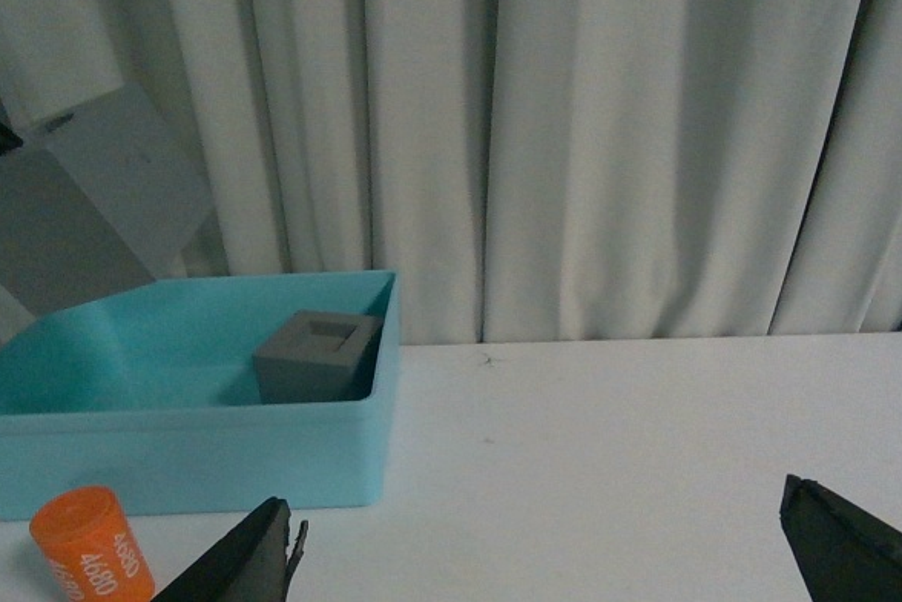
In the gripper's own coordinates, how far up or down is the orange cylinder seen at (82, 533) from its approach axis?
1: 18.8 centimetres down
2: 18.8 centimetres up
Answer:
1: 18.8 centimetres down
Looking at the image, is the orange cylinder seen at (82, 533) situated on the gripper's left or right?
1: left
2: right
Answer:
1: left
What depth would a depth sensor at the camera report for the orange cylinder seen at (82, 533)?
1: 303.9 centimetres
2: 34.7 centimetres
3: 147.5 centimetres
4: 71.6 centimetres
Answer:
2: 34.7 centimetres
